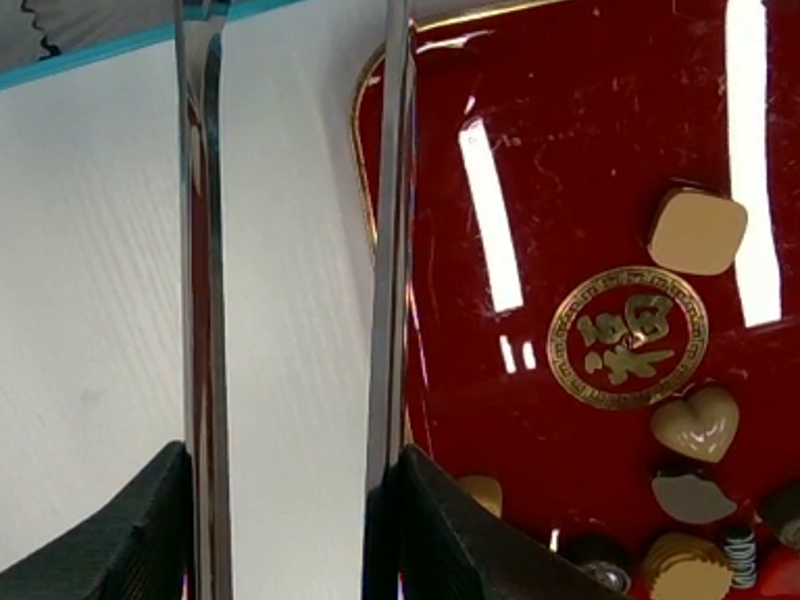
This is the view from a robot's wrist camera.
<question>Horizontally speaking, is the red tray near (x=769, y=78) right of the tool tip?</question>
<answer>yep</answer>
<question>Looking at this photo, what's the depth of the red tray?</question>
<answer>25.0 centimeters</answer>
